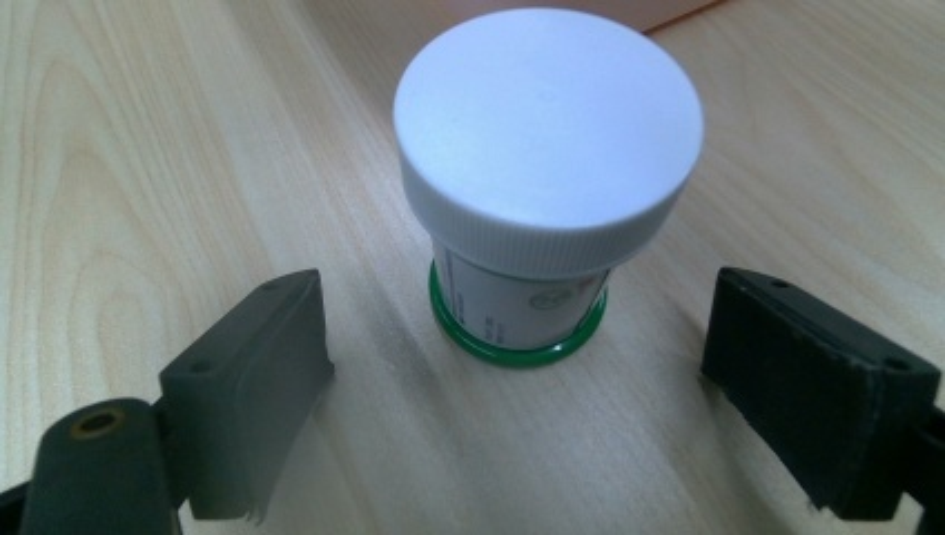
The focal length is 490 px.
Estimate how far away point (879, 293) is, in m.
0.110
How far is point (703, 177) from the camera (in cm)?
12.6
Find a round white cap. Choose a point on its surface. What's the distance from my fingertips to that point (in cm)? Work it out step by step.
Where the fingertips would meet: pixel (510, 295), depth ≈ 11.2 cm
Round white cap: pixel (549, 112), depth ≈ 6.2 cm
Forward = object depth - fingertip depth = 6.2 - 11.2 = -5.0 cm
Right of the fingertips ≈ 0.1 cm
Down from the fingertips ≈ -2.6 cm
Distance = √(forward² + right² + down²) = √((-5.0)² + 0.1² + (-2.6)²) = 5.6 cm
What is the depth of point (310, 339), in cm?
8.0
